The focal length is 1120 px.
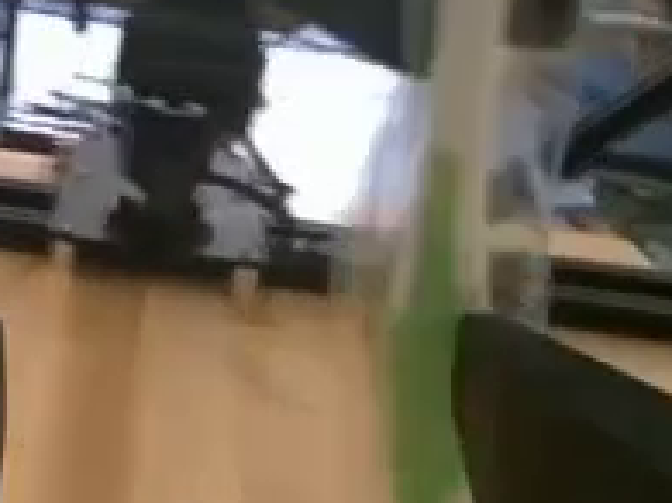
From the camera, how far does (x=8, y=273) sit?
0.607m

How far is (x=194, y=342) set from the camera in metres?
0.579

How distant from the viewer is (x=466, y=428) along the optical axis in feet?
0.360

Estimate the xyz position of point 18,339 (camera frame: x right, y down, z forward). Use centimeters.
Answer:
(-15.7, 4.4, 54.1)

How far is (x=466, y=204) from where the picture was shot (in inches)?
4.14

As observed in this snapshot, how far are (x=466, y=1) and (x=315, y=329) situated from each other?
0.530 meters

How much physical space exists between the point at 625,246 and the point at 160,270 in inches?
13.87

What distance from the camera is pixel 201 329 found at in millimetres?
598

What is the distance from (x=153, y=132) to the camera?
64.2 centimetres

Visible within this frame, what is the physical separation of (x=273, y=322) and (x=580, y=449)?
0.538m

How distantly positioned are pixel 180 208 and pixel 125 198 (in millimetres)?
33

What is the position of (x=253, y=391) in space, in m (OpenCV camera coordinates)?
(-0.042, 0.067, 0.545)

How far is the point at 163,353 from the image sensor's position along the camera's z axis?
56.3 centimetres

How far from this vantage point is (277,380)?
562 millimetres

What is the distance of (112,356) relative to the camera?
54.7 centimetres

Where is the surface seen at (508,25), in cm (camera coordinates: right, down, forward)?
(1.5, -2.1, 10.6)
